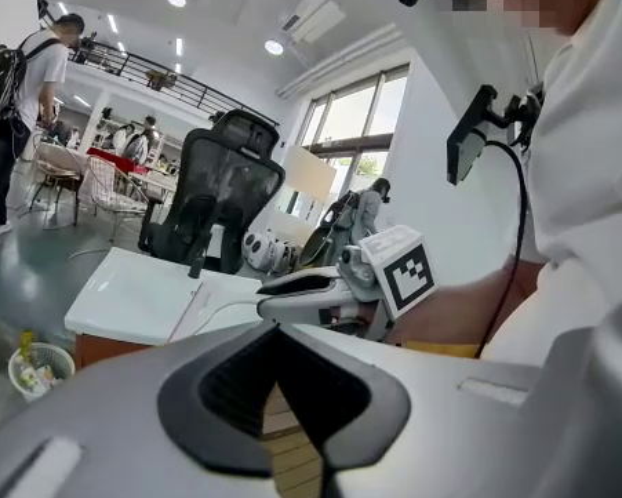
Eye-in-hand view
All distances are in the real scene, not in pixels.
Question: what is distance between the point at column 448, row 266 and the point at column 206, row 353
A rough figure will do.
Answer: 242 centimeters

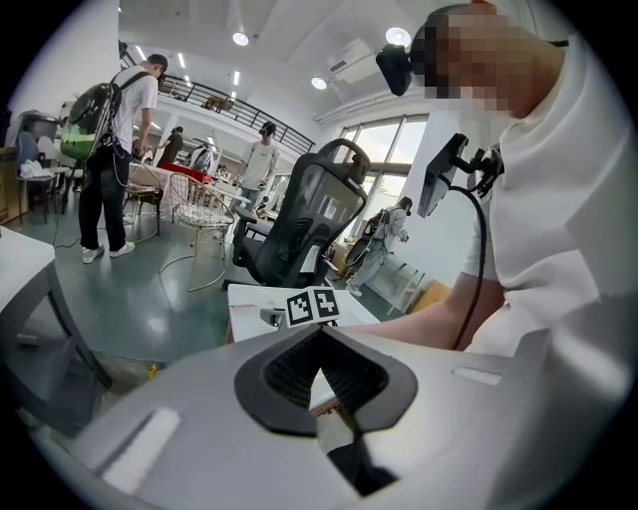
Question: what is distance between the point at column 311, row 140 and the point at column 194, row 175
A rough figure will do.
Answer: 442 centimeters

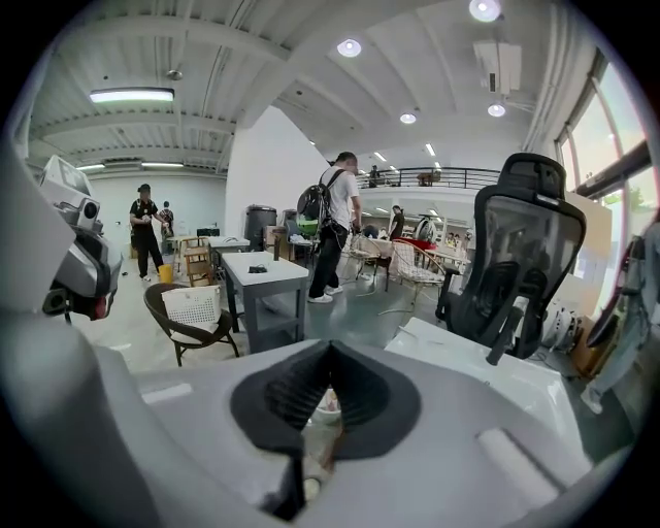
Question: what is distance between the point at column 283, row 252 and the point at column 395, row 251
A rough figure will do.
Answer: 202 centimeters

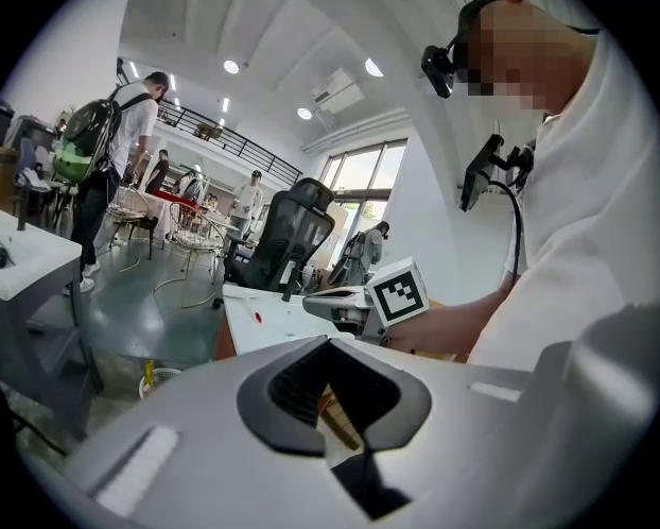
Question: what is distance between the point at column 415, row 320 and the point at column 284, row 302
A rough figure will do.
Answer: 68 centimeters

